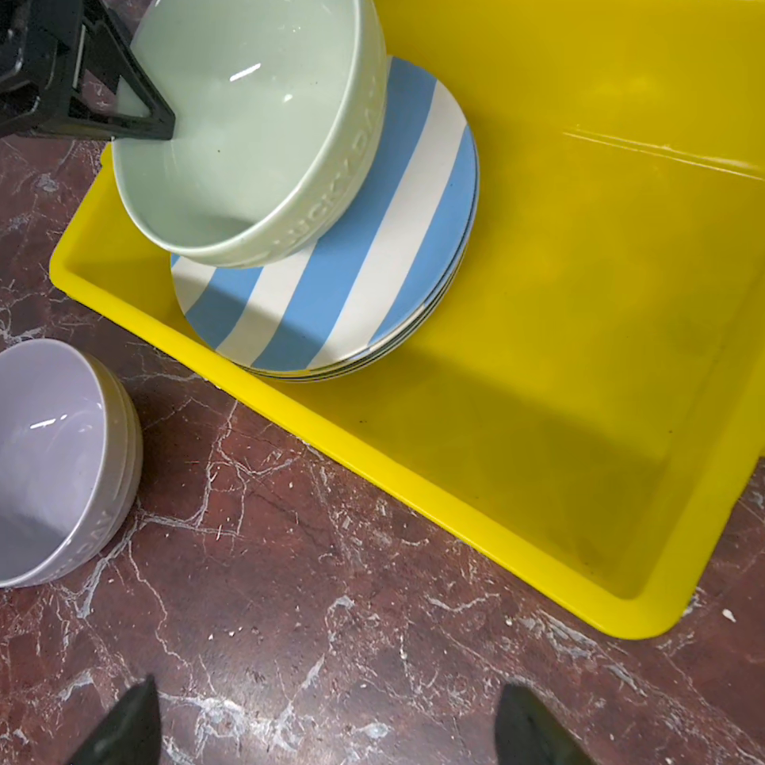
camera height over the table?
approximately 314mm
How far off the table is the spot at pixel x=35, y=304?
approximately 0mm
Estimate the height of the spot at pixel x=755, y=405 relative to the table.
approximately 99mm
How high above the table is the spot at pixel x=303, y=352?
approximately 49mm
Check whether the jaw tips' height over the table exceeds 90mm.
yes
